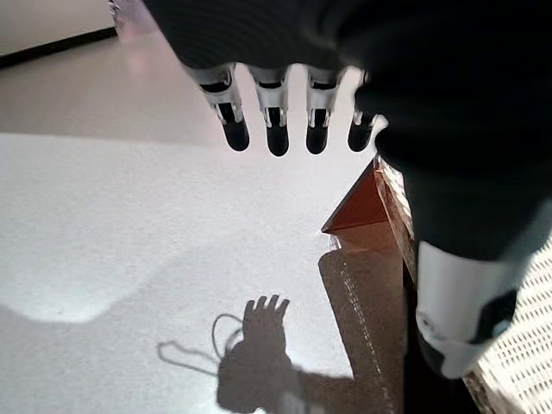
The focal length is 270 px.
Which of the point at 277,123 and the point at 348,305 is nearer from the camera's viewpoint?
the point at 277,123

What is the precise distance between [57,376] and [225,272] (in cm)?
31.1

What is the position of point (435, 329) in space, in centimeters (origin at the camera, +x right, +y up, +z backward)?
(5.4, -3.8, -9.5)

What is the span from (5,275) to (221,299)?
1.340 feet

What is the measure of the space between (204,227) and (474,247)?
0.584 meters

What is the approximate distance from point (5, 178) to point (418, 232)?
887 millimetres

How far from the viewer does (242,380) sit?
0.460 metres

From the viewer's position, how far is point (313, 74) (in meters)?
0.135

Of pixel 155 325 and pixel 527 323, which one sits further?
pixel 155 325

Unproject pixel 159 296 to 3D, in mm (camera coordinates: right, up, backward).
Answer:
(-235, -142, -518)

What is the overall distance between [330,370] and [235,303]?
212mm

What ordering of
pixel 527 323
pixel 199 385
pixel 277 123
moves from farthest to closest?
pixel 199 385 > pixel 527 323 > pixel 277 123

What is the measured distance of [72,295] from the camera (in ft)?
1.651

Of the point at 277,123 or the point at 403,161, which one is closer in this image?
the point at 403,161

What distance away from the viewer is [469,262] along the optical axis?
2.87 inches

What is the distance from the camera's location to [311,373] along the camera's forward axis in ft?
1.559

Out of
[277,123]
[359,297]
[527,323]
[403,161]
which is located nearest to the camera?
[403,161]

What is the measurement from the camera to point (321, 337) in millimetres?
510

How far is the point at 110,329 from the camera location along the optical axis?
479 mm

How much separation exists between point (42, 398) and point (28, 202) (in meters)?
0.415

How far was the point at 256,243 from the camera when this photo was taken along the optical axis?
0.600 m

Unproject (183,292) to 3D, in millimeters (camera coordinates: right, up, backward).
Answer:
(-192, -137, -526)

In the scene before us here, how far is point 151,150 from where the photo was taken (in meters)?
0.717
